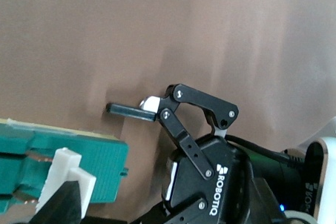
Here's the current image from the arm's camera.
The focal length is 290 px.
(1) how far in front of the tool tip is the switch located at (x=36, y=156), along the approach
(in cm)
Solution: Roughly 1.0 cm
(2) The gripper should point straight at the switch located at (x=36, y=156). How far must it move in each in-plane direction (cm)?
Solution: 7.9 cm left / 1.2 cm up
